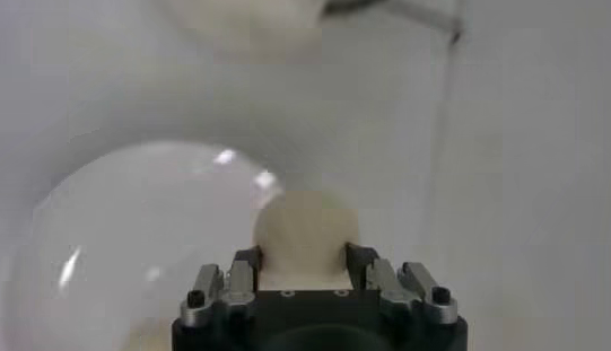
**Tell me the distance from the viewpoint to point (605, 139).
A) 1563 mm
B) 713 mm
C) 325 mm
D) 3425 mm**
B

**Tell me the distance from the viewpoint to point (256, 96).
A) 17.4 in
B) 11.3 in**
A

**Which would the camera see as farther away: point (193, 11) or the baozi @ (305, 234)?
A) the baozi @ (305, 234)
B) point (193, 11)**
B

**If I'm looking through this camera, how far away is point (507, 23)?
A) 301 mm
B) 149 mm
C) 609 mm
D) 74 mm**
C

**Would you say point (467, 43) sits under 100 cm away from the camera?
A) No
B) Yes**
B

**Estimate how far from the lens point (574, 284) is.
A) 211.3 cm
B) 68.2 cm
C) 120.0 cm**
B

